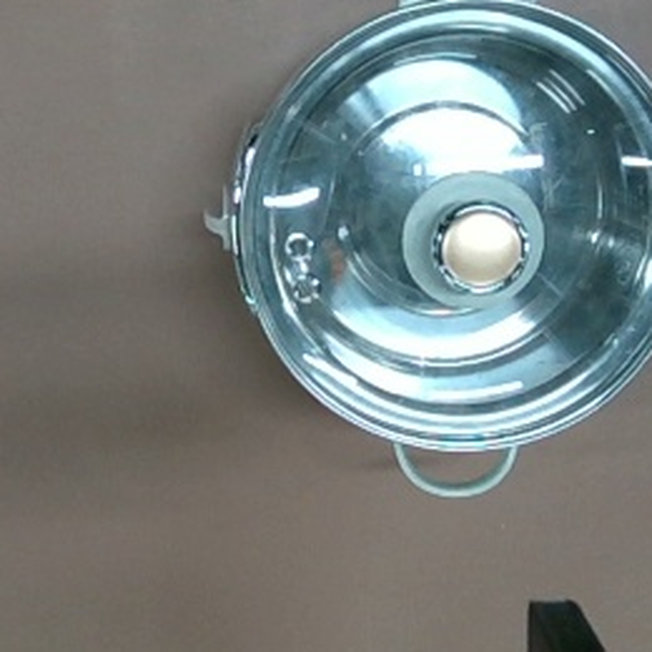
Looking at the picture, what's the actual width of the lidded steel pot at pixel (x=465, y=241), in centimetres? about 24.2 centimetres
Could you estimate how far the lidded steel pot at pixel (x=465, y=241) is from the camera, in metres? about 0.461 metres
